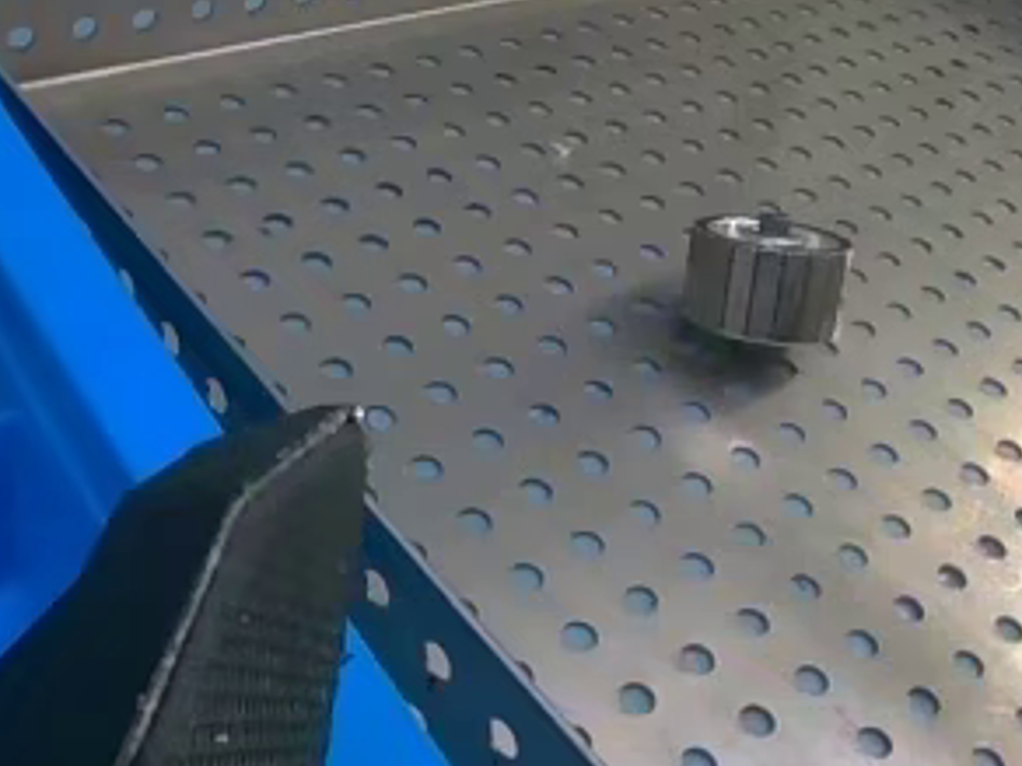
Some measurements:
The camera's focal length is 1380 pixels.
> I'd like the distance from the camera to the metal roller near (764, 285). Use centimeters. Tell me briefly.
The distance between the lens and the metal roller near (764, 285) is 28.2 cm.
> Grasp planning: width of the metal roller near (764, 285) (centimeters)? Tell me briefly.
The width across the metal roller near (764, 285) works out to 3.3 cm.
